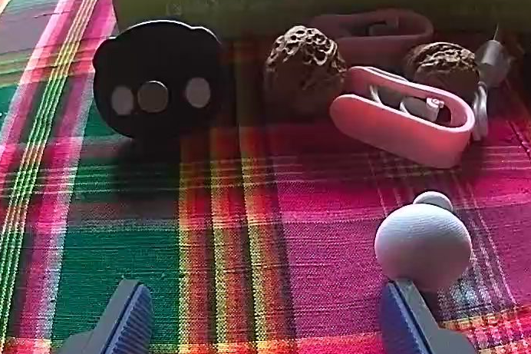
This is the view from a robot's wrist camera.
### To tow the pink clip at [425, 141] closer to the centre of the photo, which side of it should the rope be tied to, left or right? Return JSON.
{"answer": "left"}

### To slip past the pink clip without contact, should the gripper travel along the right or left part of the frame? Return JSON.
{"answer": "left"}

